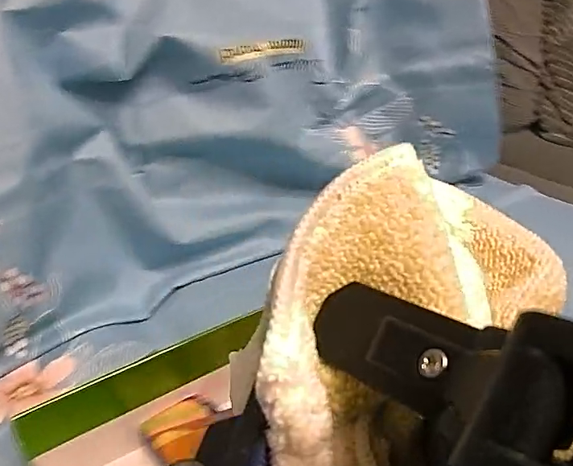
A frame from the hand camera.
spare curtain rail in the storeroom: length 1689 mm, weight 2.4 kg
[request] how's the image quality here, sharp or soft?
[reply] It's fairly soft, with smeared fine detail, especially in the background fabric.
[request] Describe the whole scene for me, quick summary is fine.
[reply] Black gripper parts come in from the lower right, up against a fuzzy cream-yellow cloth. Behind it is a wrinkled blue fabric with pale flowers, and a green-edged box with a small orange item in it sits at the lower left. Something dark grey-brown is in the top right corner.
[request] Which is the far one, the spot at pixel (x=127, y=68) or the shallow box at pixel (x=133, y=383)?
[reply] the spot at pixel (x=127, y=68)
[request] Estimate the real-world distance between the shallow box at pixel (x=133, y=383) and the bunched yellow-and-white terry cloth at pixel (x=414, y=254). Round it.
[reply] 0.22 metres
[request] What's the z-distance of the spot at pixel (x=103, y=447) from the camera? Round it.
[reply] 0.27 metres
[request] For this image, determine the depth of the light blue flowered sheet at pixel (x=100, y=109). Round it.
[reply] 0.42 metres
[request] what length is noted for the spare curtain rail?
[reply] The spare curtain rail is noted as 1689 mm long.
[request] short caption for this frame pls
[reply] Gripper at a fuzzy folded cloth
